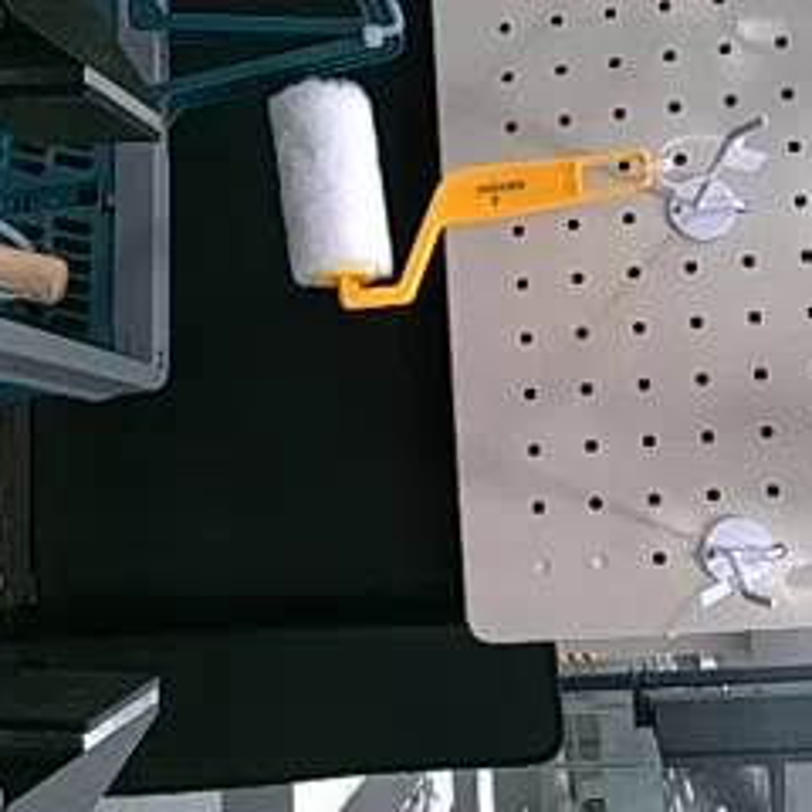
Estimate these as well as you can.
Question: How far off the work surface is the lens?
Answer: Around 395 millimeters

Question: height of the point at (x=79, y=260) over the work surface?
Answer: Around 109 millimeters

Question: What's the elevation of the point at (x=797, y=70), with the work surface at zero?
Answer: Around 23 millimeters

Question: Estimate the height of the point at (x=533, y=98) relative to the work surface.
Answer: Around 21 millimeters

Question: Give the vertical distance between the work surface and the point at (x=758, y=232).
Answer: Around 24 millimeters

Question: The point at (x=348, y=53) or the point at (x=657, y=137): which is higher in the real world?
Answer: The point at (x=348, y=53)

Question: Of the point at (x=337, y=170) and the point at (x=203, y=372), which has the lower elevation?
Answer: The point at (x=203, y=372)

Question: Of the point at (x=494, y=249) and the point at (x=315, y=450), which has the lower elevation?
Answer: The point at (x=315, y=450)

